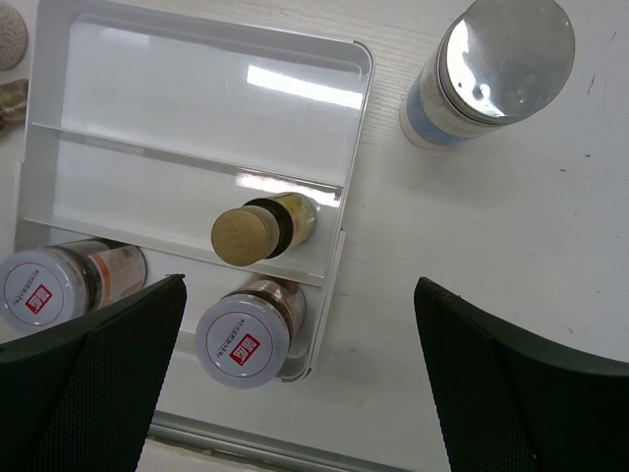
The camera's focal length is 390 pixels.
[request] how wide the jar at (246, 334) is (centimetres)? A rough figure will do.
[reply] Maybe 6 centimetres.
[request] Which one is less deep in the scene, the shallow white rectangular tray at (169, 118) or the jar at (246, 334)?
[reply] I'd say the jar.
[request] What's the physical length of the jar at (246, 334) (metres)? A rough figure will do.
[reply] Somewhere around 0.08 metres.
